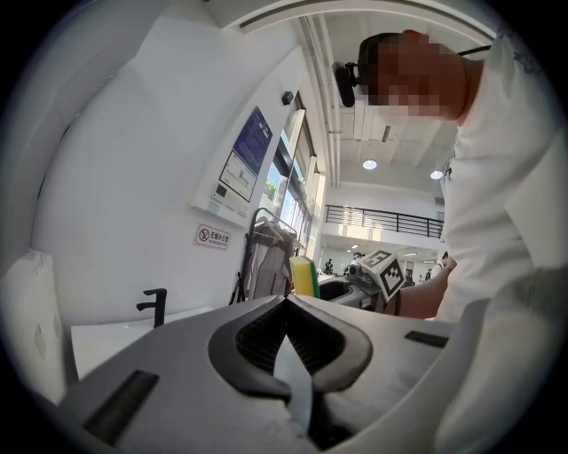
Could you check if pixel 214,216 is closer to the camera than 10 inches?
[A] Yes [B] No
B
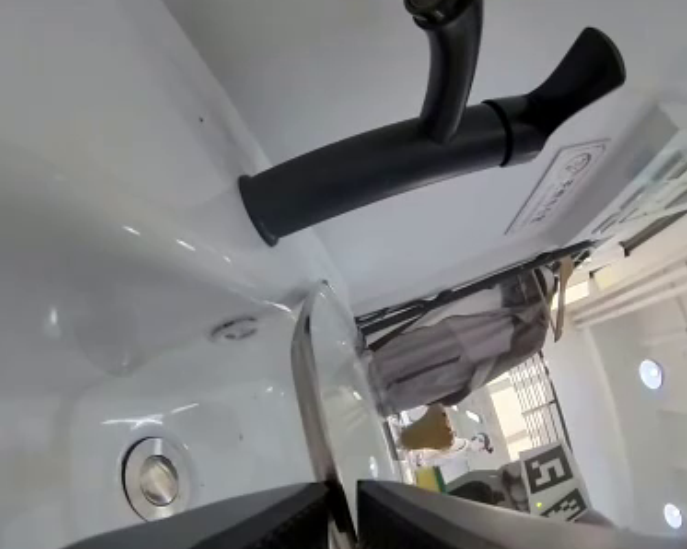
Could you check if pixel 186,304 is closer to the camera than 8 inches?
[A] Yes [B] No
A
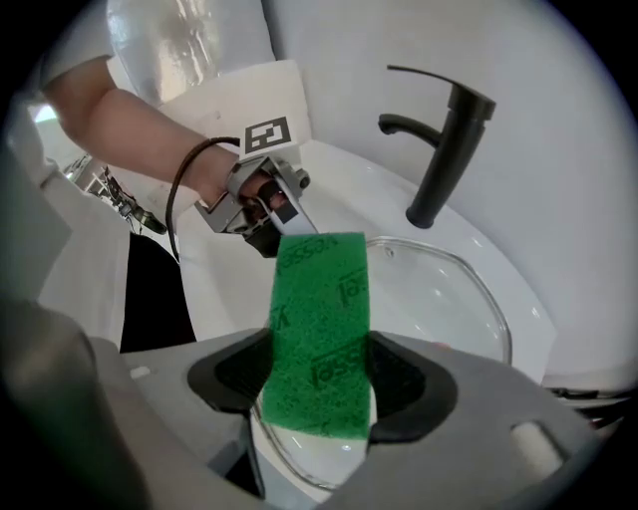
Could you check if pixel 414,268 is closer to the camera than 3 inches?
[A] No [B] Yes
A
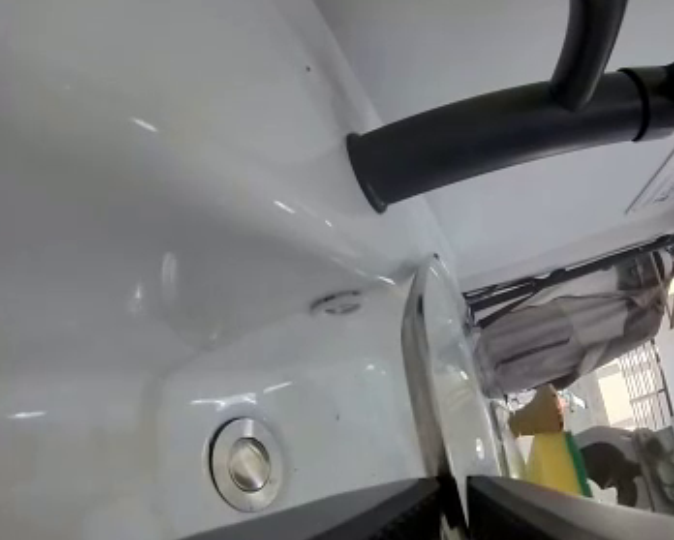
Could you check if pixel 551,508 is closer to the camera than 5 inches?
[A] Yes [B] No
A
